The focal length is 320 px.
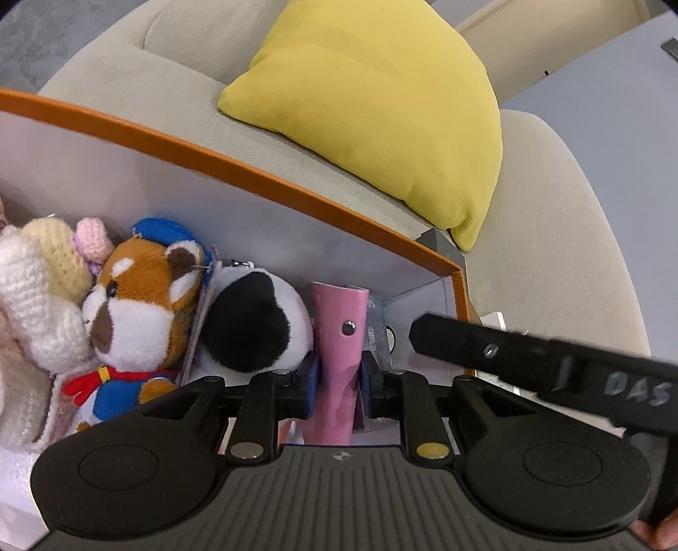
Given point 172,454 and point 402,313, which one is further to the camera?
point 402,313

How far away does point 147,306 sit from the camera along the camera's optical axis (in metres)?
0.103

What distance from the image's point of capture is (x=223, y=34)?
29.8cm

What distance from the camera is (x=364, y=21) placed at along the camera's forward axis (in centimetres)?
27.4

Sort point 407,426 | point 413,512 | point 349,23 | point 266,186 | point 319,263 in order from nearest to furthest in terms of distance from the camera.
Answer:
1. point 413,512
2. point 407,426
3. point 266,186
4. point 319,263
5. point 349,23

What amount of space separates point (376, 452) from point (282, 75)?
33.5 centimetres

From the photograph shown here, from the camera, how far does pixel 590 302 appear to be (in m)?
0.420

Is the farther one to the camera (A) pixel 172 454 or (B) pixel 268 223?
(B) pixel 268 223

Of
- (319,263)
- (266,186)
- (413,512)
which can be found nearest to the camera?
(413,512)

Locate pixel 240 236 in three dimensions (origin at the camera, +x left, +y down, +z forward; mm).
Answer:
(49, -23, 148)

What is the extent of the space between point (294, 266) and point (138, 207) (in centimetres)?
8.9

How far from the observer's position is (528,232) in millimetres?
486

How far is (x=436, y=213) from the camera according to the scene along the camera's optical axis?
0.436m

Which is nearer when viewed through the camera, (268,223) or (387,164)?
(268,223)

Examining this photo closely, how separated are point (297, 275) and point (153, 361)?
0.315 ft

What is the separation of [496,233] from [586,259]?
186mm

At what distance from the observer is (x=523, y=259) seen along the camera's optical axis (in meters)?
0.480

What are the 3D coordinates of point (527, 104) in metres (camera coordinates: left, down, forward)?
(-0.619, -0.589, 0.783)

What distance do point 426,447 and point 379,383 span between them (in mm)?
44

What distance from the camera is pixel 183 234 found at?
0.129m

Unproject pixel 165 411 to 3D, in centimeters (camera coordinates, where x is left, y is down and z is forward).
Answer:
(4.9, 3.5, 7.3)

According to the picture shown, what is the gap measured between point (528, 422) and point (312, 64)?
1.134 ft

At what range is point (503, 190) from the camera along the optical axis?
1.703 feet
